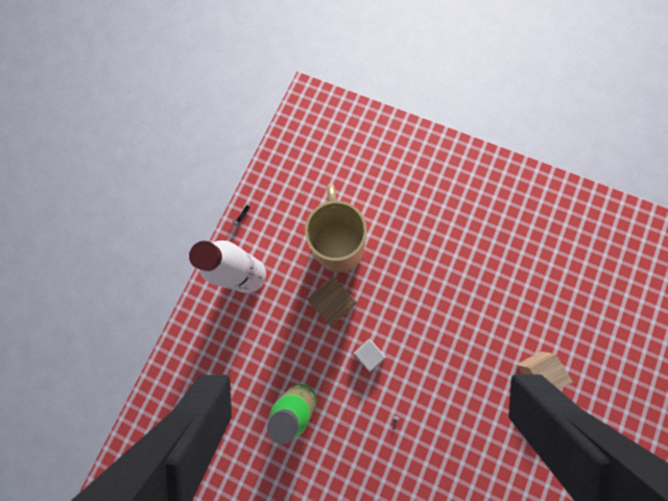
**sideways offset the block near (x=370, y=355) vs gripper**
3.5 centimeters right or so.

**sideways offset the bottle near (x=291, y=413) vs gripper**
5.4 centimeters left or so.

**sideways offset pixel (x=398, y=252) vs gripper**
7.9 centimeters right or so.

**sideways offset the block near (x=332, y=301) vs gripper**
1.4 centimeters left or so.

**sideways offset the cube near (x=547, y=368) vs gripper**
24.9 centimeters right or so.

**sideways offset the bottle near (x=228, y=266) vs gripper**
12.6 centimeters left or so.

